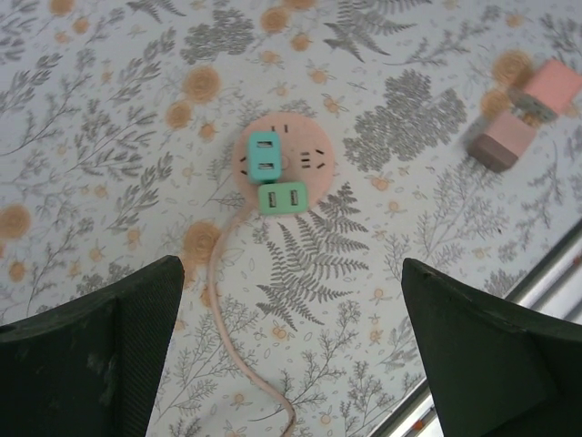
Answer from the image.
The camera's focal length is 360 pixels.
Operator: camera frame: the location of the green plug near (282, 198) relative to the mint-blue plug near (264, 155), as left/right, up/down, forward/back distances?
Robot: 1.5 cm right / 3.6 cm down / 0.3 cm back
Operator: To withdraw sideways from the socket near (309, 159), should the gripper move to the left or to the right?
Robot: left
